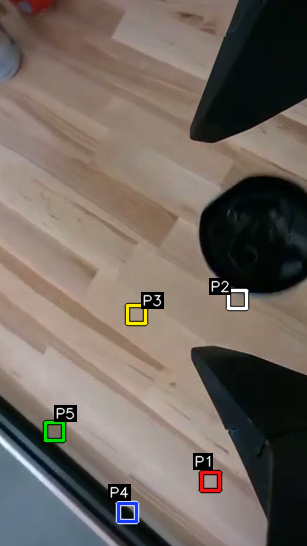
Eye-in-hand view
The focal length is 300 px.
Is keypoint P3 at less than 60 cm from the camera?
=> yes
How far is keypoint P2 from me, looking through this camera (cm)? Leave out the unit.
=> 28.1
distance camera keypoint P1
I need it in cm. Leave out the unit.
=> 27.9
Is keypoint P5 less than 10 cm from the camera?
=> no
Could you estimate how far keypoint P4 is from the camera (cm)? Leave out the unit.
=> 29.1
